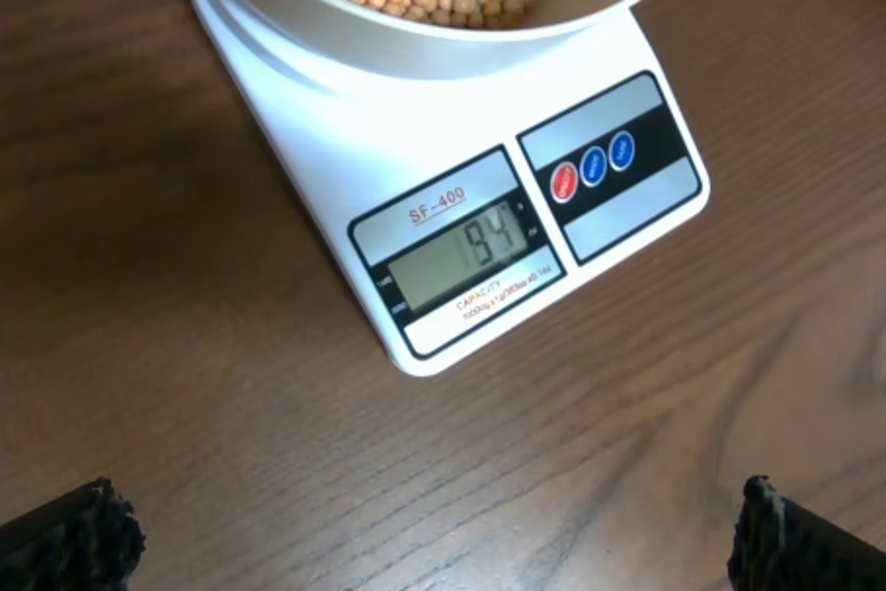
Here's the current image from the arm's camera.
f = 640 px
The breadth of the display is about 1.9 cm.
From one end to the other, the display is roughly 5.1 cm.
